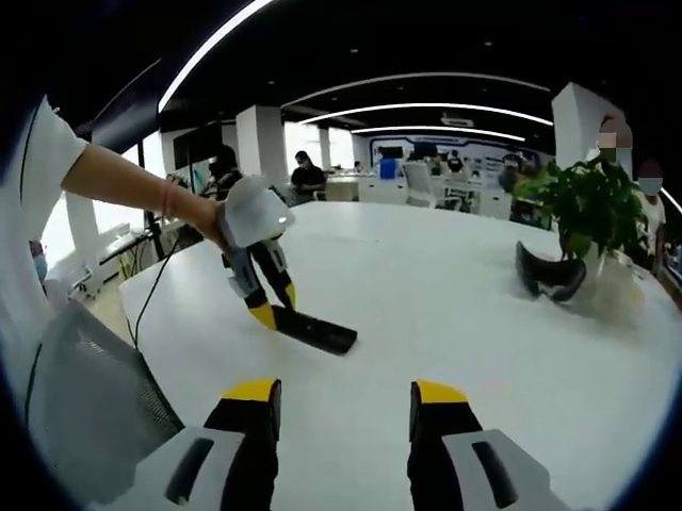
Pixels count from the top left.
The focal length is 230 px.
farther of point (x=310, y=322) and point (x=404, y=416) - Point (x=310, y=322)
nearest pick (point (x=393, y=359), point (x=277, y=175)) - Point (x=393, y=359)
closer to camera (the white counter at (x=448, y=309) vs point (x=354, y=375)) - Point (x=354, y=375)
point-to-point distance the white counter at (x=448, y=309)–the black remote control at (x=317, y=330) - 20 cm
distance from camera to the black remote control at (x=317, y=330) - 29 cm
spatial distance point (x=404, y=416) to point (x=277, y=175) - 409 cm
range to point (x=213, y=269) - 53 cm
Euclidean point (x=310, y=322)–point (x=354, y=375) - 10 cm
